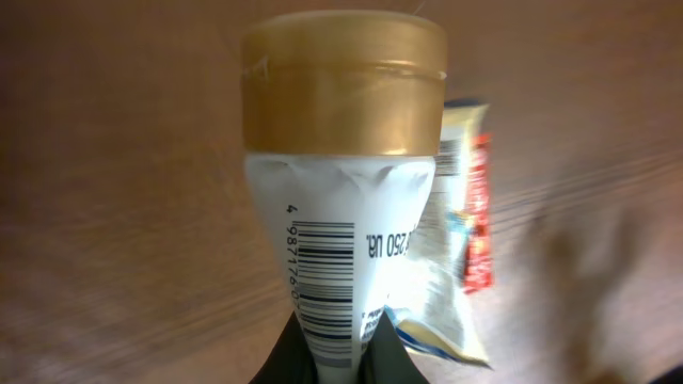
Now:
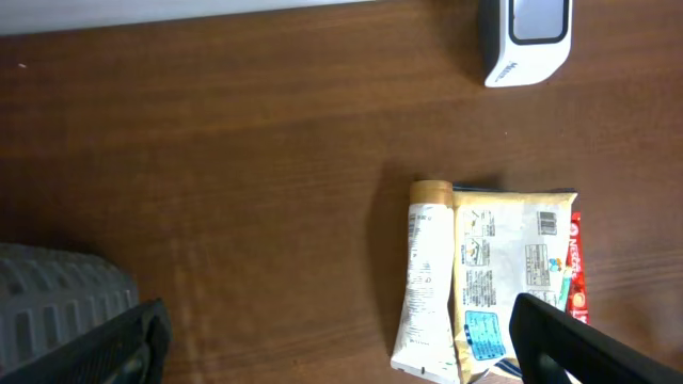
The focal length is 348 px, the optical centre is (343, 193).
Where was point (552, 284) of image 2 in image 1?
[450, 249]
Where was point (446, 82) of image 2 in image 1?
out of view
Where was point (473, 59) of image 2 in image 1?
out of view
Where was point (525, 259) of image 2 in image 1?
[420, 217]
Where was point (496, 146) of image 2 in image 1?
hidden
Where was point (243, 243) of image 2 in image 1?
out of view
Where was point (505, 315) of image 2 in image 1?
[389, 289]
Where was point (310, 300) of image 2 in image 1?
[107, 293]
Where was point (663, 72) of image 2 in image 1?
out of view
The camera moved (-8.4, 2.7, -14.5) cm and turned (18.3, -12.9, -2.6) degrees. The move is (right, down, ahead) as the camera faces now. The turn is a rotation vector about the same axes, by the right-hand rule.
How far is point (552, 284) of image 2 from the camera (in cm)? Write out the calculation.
Match in image 1: (450, 249)
Lens distortion: small
Without the rotation = (450, 249) rotated by (-18.3, 12.9, 2.6) degrees = (558, 397)
Shift in y = 397 - 284 = 113 px
Pixels from centre = 397 - 193 = 204 px
Depth = (focal length · move down - pixels from centre · move ahead) / shift = (348 · 2.7 - 204 · (-14.5)) / 113 = (939.6 - (-2958)) / 113 = 3897.6 / 113 = 34.5 cm
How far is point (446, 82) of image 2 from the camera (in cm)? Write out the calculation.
Match in image 1: out of view, so can't triangulate
Depth by eye ≈ 45.2 cm
